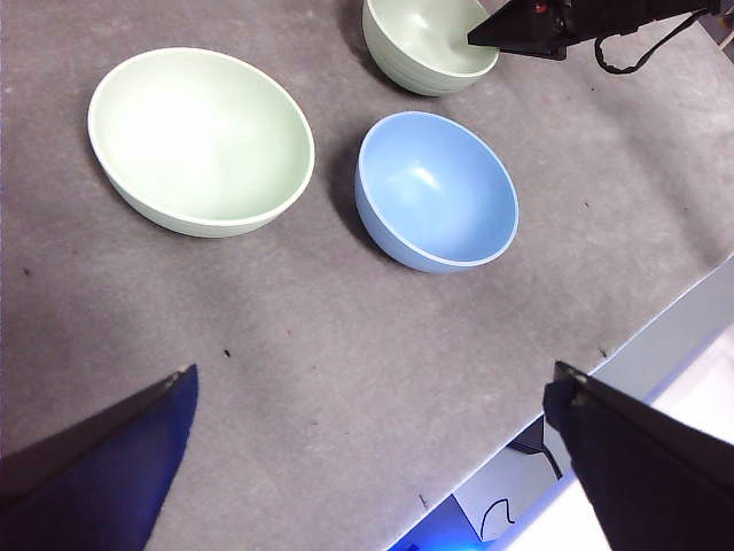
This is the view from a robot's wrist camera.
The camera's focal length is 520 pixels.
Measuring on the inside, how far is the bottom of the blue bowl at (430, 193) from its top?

5 centimetres

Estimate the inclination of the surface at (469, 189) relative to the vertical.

37 degrees

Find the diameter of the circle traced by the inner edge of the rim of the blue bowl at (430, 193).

13 centimetres

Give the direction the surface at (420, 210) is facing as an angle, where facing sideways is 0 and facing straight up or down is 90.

85 degrees

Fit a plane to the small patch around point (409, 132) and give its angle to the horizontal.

64 degrees

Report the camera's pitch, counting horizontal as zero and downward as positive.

56 degrees

